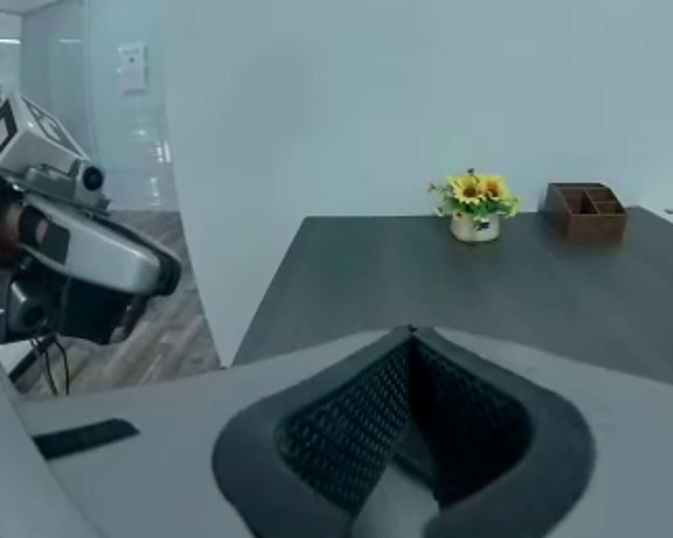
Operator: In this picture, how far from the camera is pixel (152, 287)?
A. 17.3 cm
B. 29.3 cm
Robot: A
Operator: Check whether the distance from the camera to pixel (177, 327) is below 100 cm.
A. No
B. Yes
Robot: A
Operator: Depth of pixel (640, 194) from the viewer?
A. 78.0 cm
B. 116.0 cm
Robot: A
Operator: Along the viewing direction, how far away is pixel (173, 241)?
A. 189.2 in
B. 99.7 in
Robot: B
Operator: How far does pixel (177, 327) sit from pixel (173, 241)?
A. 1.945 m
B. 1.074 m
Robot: B
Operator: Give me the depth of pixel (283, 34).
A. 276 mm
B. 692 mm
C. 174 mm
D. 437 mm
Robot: B
